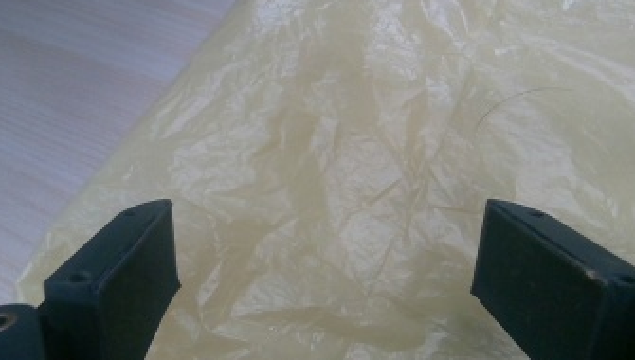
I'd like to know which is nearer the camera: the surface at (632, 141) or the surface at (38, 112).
Should be the surface at (632, 141).
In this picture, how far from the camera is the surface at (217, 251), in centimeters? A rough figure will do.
Looks like 13 cm.
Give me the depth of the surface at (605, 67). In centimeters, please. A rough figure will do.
Approximately 15 cm.
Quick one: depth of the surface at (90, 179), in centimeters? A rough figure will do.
Estimated at 14 cm.
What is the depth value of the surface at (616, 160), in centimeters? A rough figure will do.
Looks like 13 cm.
